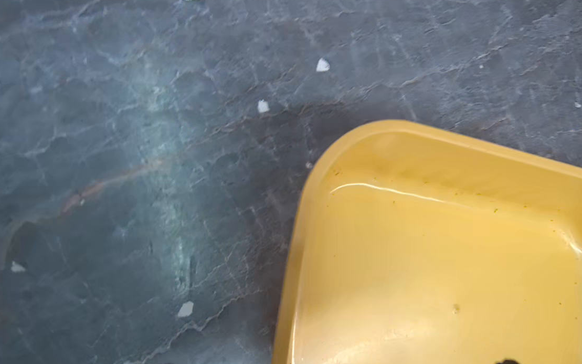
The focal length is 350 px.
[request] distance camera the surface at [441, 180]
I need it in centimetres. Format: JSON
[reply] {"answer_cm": 21.5}
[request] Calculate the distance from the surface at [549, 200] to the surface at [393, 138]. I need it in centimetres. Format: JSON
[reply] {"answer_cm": 13.2}
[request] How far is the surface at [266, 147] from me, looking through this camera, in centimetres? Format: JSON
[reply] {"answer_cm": 21.9}
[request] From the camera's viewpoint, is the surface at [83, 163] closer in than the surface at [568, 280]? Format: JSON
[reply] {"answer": true}
